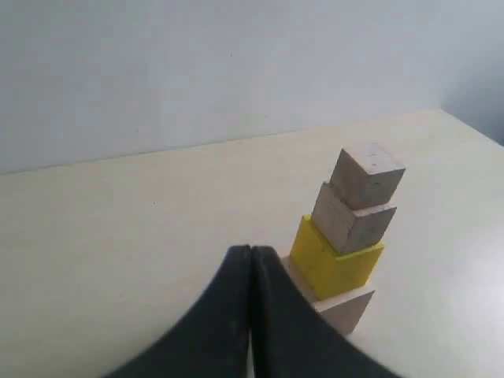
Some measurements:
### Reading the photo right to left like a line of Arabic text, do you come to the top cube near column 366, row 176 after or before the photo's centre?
before

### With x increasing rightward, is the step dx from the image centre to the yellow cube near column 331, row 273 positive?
yes

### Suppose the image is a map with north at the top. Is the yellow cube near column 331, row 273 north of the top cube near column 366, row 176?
no

